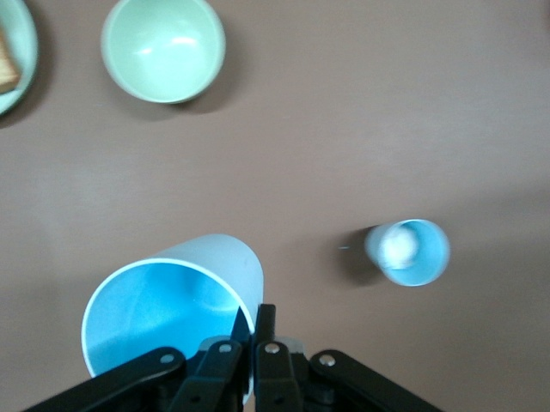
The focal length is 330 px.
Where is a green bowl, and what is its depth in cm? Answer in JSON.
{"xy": [163, 46], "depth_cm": 42.3}
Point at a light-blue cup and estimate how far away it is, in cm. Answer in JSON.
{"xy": [409, 251], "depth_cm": 43.0}
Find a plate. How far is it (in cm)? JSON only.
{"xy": [15, 19], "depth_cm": 41.6}
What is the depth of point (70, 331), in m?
0.440
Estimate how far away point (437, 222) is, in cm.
46.1
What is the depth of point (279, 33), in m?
0.441
